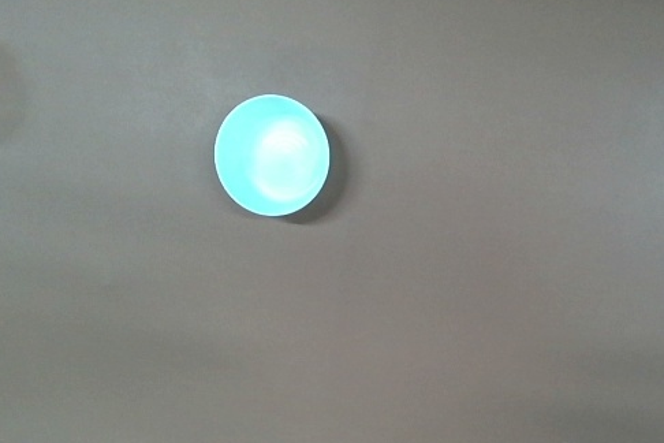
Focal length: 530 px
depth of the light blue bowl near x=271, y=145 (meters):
0.57
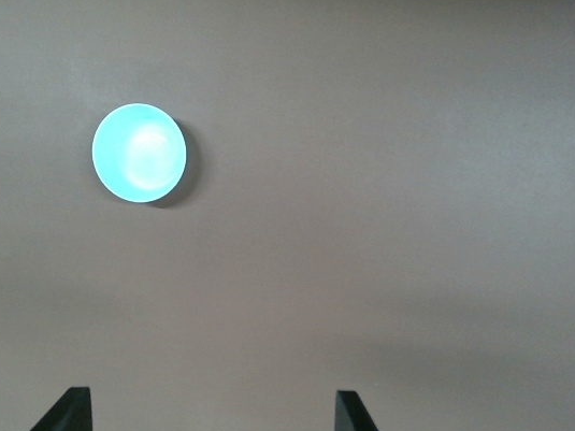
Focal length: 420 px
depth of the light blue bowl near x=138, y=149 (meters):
0.55
